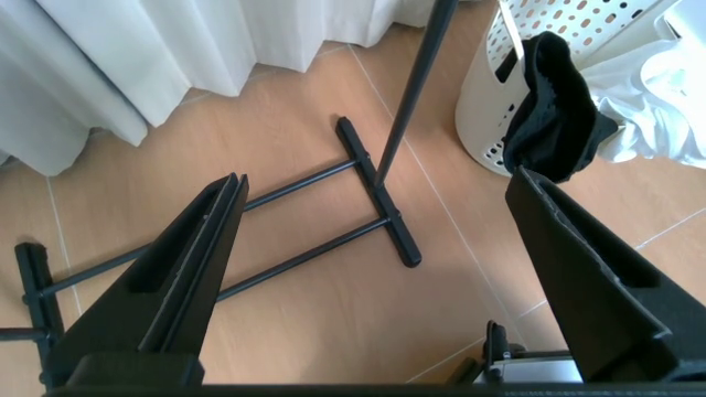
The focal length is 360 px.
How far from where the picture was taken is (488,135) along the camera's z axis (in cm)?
79.2

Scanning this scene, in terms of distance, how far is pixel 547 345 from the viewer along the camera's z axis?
2.614 feet

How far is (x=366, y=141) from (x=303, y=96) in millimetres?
213

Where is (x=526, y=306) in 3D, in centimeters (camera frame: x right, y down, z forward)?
(40.7, 24.9, 82.9)

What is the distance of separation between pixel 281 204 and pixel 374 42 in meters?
0.525

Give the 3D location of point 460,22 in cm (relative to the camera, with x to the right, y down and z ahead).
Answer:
(33.7, -53.8, 110.1)

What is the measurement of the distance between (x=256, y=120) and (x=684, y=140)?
2.866 ft

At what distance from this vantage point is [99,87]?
69.0cm

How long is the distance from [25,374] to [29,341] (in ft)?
0.205

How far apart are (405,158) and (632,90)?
1.559 feet

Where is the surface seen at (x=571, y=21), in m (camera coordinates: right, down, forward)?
(0.524, -0.419, 0.849)

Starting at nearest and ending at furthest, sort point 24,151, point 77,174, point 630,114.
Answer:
1. point 630,114
2. point 24,151
3. point 77,174

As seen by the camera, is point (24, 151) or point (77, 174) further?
point (77, 174)

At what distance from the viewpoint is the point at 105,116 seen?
74.5cm

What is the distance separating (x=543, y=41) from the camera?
1.876ft

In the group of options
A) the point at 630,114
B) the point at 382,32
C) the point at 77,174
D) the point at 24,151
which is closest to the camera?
the point at 630,114

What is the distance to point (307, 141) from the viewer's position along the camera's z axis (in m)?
0.932

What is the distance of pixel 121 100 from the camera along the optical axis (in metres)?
0.749

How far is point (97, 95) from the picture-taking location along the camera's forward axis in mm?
696

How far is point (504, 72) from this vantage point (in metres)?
0.658

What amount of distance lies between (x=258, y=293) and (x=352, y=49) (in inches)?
28.09

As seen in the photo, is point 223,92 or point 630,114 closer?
point 630,114

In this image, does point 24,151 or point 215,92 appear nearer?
point 24,151
